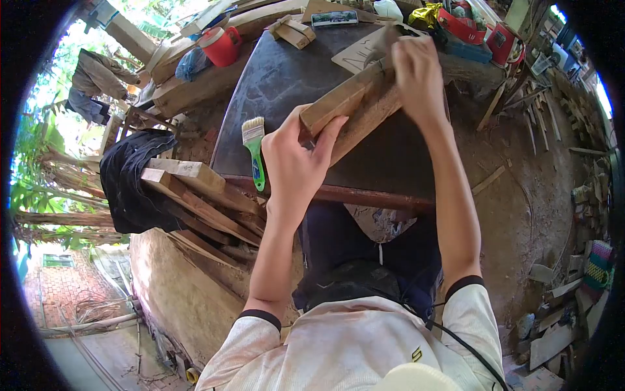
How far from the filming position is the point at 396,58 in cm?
19.7

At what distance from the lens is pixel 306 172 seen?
0.756ft

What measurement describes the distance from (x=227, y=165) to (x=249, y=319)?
1.245 feet

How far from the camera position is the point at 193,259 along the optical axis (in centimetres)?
118.5

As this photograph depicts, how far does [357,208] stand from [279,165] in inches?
36.58

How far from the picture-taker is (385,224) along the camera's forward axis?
1083 millimetres

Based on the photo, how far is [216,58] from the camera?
0.776 m

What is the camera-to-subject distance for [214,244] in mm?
860

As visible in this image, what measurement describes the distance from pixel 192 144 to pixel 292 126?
1665mm

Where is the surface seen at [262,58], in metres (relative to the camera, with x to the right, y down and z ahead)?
(-0.180, -0.480, 0.528)

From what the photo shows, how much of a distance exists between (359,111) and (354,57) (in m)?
0.339

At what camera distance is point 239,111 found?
0.511 meters

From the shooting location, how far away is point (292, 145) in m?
0.215

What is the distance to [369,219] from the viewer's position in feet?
3.649

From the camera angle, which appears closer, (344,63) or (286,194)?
(286,194)

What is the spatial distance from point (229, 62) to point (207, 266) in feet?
4.366

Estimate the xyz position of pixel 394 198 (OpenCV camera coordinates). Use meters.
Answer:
(0.169, -0.007, 0.409)

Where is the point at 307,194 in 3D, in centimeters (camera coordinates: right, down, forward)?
(-1.1, -0.9, 24.9)

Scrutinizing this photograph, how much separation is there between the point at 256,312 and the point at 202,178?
12.66 inches
